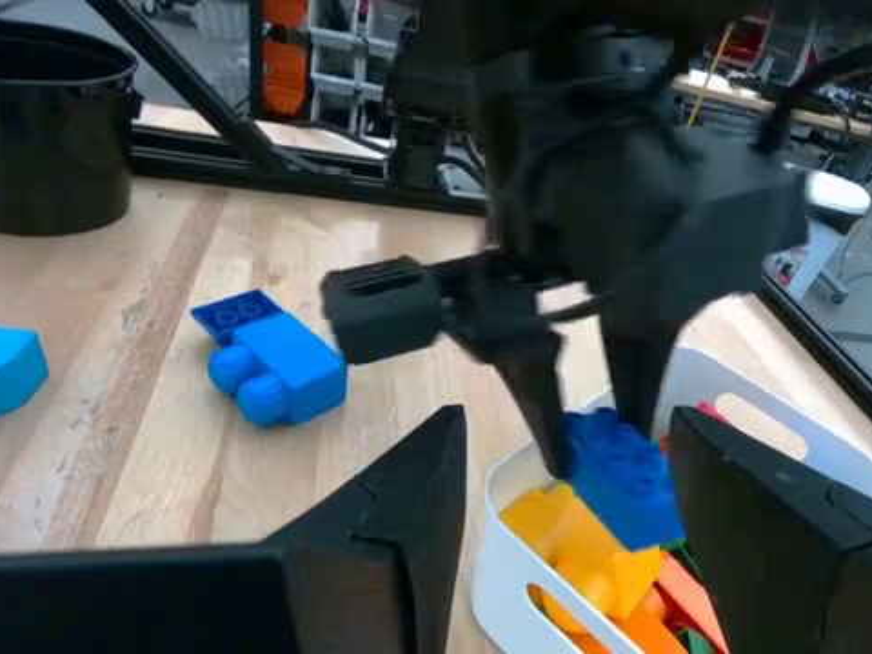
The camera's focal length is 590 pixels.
To be level with the brick seen at column 614, row 476, the gripper must still advance 9.0 centimetres.
The planar move that aligns the end effector with the brick seen at column 614, row 476 is 2.5 centimetres to the right and 7.2 centimetres down.
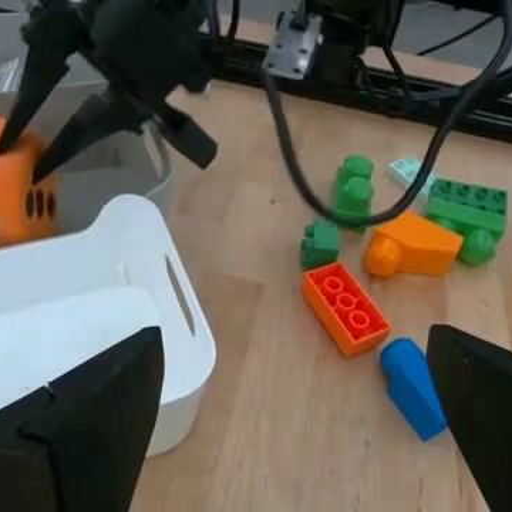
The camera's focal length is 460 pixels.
To be level with the orange-red brick, the gripper must still advance 18.7 centimetres.
